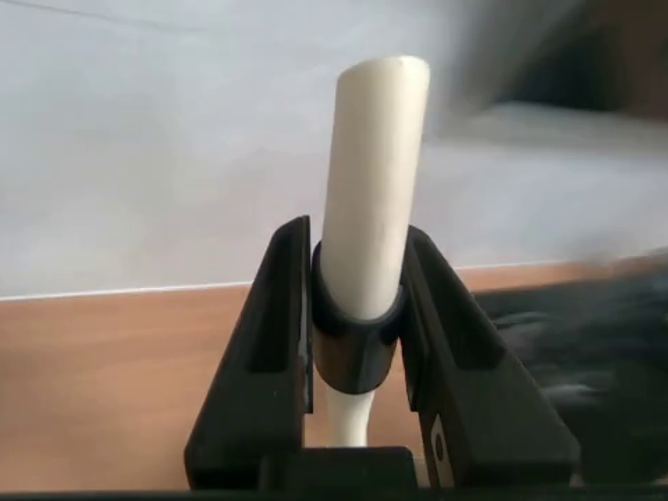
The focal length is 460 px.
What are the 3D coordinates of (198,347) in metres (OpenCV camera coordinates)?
(-0.196, 0.140, 0.637)

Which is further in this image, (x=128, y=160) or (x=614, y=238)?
(x=614, y=238)

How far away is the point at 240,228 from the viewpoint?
2.385 feet

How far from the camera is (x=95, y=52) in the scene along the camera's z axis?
0.489 metres

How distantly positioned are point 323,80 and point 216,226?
0.274 metres

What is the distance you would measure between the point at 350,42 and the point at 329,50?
32 millimetres

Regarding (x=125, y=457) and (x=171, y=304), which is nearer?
(x=125, y=457)

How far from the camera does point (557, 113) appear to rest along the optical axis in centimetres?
86.6

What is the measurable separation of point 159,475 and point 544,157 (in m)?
0.893

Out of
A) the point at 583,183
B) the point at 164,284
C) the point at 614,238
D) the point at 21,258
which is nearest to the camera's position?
the point at 21,258

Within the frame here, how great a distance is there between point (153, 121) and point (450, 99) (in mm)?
464

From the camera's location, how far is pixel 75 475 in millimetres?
452

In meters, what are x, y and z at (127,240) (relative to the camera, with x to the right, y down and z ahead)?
(-0.307, -0.015, 0.653)

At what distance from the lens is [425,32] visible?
652 mm

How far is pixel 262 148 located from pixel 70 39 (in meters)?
0.268

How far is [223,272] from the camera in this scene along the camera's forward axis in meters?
0.767

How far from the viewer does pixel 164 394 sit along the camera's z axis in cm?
55.9

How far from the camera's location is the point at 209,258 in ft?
2.419

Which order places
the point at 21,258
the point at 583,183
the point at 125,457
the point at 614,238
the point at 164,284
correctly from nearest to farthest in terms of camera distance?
the point at 125,457, the point at 21,258, the point at 164,284, the point at 583,183, the point at 614,238

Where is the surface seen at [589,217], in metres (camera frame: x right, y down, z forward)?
(0.654, -0.083, 1.164)

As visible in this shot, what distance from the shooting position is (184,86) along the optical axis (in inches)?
21.78

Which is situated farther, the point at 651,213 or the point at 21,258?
the point at 651,213

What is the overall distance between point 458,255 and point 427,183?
0.256m
